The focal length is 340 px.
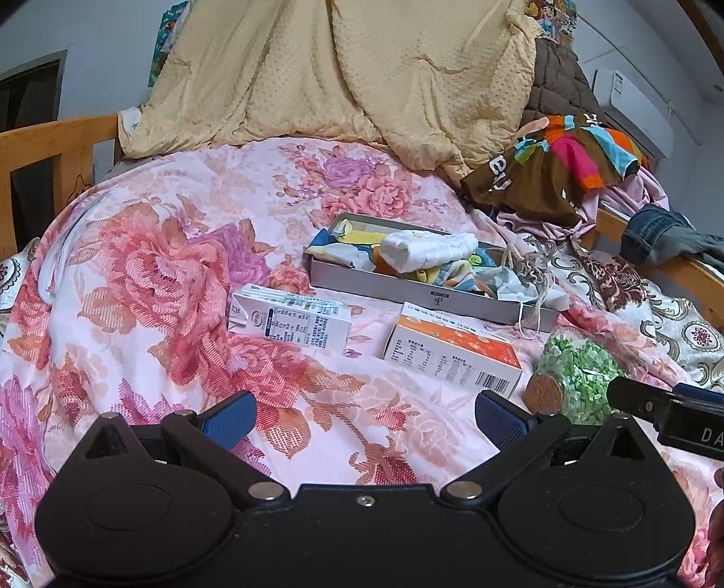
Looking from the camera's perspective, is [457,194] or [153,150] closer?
[153,150]

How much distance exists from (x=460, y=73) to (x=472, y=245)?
2.902ft

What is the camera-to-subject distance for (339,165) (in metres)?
0.76

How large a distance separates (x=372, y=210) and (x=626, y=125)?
174.9 cm

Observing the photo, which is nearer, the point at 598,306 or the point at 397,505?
the point at 397,505

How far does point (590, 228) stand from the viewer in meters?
0.68

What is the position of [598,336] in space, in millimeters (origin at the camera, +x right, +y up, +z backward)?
(292, -32, -353)

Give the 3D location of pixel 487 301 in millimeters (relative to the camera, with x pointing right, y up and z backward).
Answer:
(156, 13, -418)

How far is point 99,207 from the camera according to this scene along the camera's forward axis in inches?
10.27

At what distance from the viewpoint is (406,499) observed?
58 millimetres

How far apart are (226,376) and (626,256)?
2.347 ft

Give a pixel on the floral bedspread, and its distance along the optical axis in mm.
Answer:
(150, 281), 225 mm

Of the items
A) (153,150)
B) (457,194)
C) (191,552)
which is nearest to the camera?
(191,552)

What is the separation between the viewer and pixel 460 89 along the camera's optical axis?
2.991 feet

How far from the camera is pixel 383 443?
214 millimetres

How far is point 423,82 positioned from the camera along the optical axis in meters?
0.95

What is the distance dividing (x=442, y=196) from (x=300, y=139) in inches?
15.38

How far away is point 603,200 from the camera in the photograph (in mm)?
655
